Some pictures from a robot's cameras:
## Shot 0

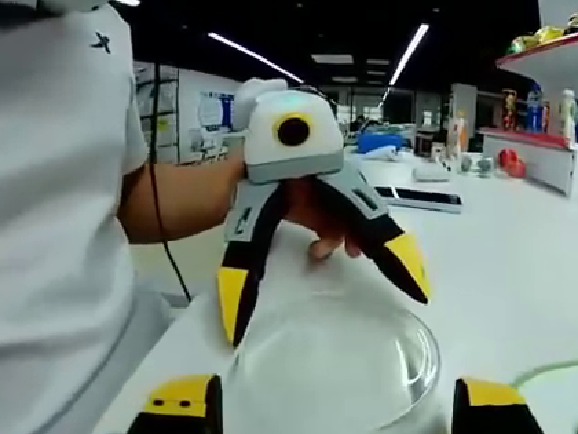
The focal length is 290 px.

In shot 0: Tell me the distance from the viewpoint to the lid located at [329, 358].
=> 0.149 meters
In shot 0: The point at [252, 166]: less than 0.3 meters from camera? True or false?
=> true
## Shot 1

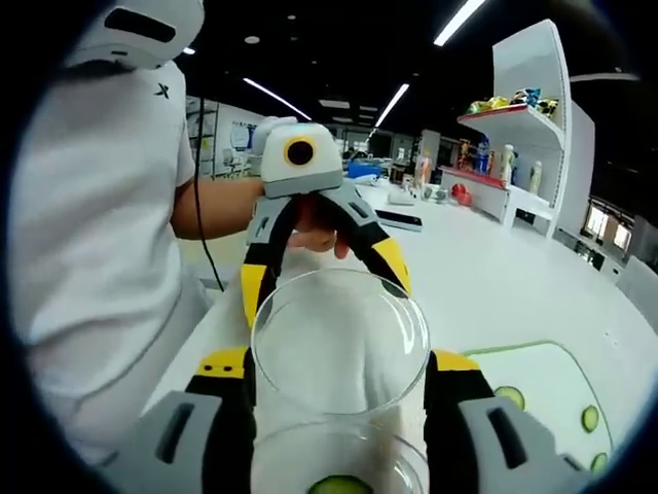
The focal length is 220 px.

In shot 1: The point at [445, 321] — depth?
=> 0.193 meters
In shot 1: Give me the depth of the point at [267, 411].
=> 0.100 meters
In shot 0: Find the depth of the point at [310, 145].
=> 0.190 meters
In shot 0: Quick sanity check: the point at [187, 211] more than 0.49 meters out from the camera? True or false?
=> false
